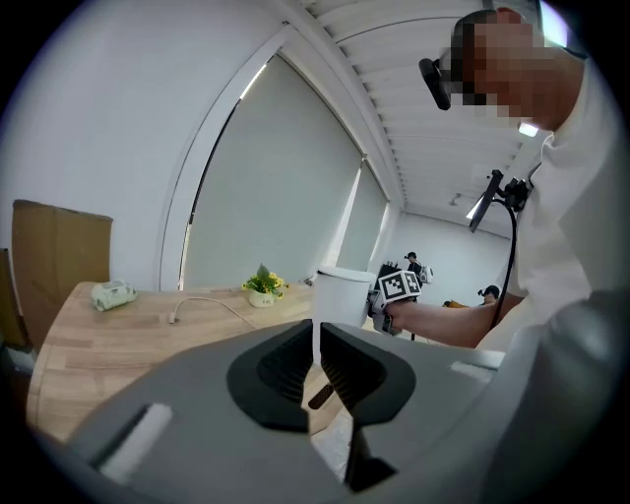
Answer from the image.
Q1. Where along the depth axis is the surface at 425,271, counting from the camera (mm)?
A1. 3014 millimetres

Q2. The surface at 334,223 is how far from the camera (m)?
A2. 1.902 metres

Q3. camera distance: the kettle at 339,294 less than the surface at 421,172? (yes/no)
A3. Yes

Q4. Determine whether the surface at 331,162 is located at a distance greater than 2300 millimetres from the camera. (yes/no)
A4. No

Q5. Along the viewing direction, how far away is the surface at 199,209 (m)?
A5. 0.724 metres

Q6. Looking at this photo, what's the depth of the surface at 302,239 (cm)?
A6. 152.5 centimetres

